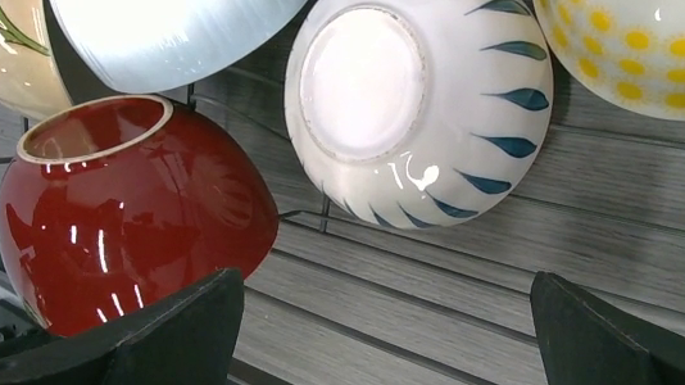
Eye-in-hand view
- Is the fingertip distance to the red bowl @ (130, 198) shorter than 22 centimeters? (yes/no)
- Yes.
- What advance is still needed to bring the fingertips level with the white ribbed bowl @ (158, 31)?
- 8.9 centimeters.
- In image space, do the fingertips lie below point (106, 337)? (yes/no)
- No.
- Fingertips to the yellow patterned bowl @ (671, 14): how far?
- 10.8 centimeters.
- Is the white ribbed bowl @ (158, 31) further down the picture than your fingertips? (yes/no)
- No.
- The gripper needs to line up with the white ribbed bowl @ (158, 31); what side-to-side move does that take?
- Left: 8.4 centimeters.
